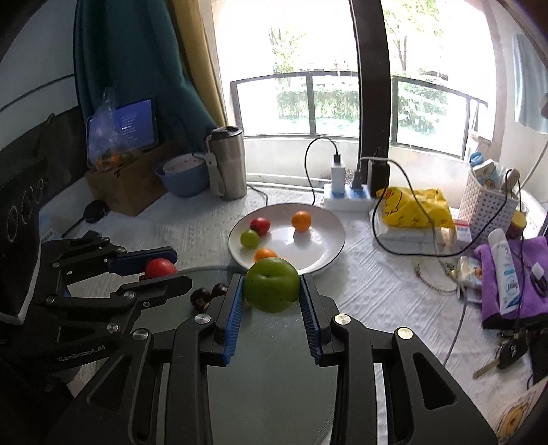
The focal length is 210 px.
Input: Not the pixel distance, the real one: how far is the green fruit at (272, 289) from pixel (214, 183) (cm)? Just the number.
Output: 38.5
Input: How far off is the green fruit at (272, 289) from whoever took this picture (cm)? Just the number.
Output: 10.6
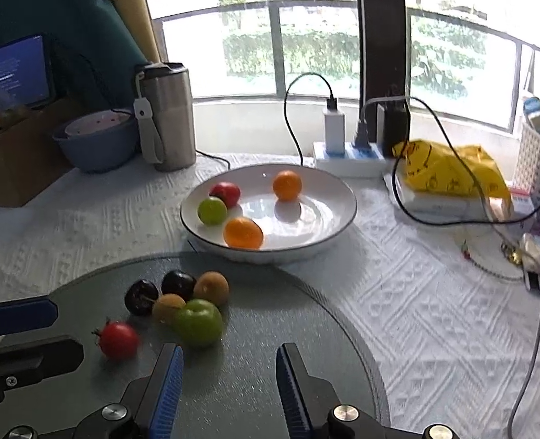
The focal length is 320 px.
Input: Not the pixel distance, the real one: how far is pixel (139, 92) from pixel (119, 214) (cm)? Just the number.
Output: 17.5
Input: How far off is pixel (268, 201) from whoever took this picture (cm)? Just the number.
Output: 37.0
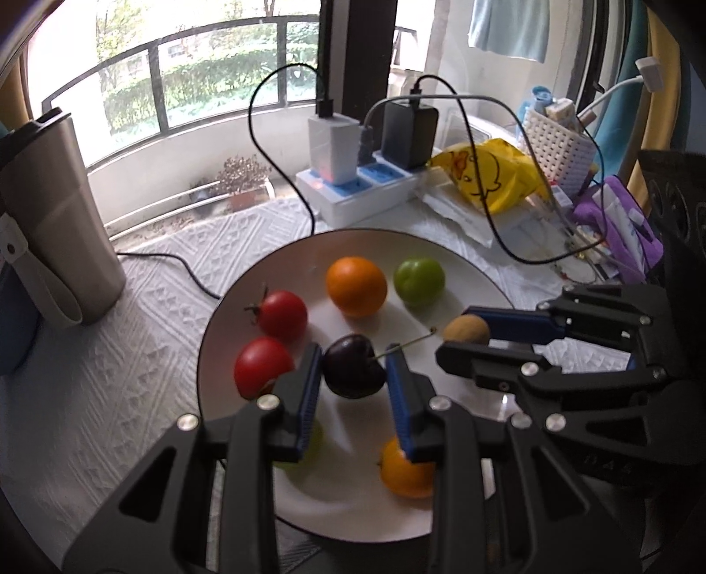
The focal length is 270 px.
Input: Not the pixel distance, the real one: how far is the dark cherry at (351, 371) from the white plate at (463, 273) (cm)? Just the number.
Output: 10.3
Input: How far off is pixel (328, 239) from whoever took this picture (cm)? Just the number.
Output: 17.4
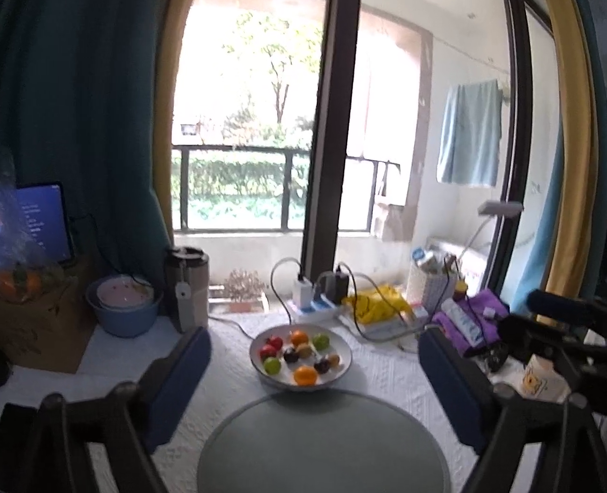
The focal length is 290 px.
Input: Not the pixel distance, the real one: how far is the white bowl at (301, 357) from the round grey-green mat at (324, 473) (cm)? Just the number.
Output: 23.5
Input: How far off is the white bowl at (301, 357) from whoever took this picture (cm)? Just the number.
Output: 49.3
